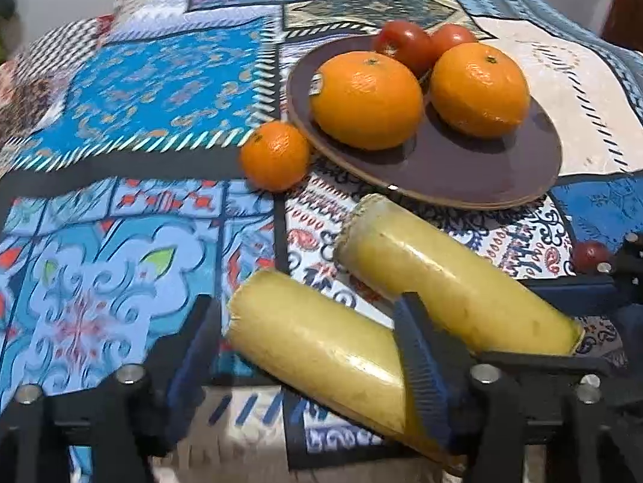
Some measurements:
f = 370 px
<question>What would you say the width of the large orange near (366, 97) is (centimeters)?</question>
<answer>6.3</answer>
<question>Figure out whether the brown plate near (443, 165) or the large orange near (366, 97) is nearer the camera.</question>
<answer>large orange</answer>
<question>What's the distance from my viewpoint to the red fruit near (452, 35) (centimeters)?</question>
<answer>24.7</answer>
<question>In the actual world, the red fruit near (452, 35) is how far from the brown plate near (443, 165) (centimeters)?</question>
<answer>11.6</answer>
